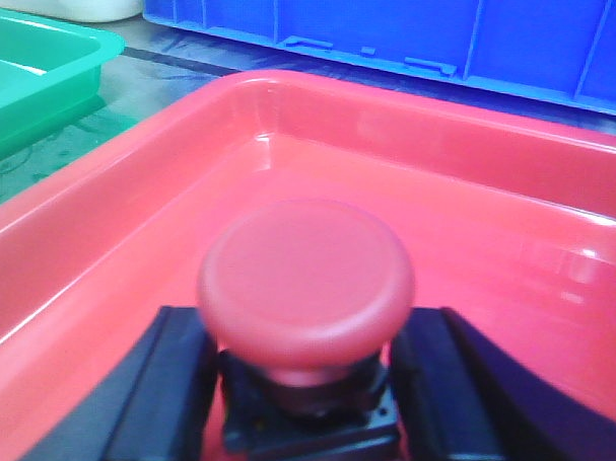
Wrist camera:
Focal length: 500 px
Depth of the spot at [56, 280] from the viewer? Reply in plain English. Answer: The camera is separated from the spot at [56, 280] by 7.1in.
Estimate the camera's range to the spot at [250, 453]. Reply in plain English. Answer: From the viewpoint of this photo, the spot at [250, 453] is 3.5in away.
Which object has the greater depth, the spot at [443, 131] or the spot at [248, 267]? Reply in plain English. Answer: Of the spot at [443, 131] and the spot at [248, 267], the camera is farther from the spot at [443, 131].
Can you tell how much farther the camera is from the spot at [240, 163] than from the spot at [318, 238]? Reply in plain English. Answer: The spot at [240, 163] is farther from the camera than the spot at [318, 238] by 6.0in.
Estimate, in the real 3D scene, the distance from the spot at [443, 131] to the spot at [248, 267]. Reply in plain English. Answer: From the spot at [443, 131] to the spot at [248, 267] it is 6.5in.
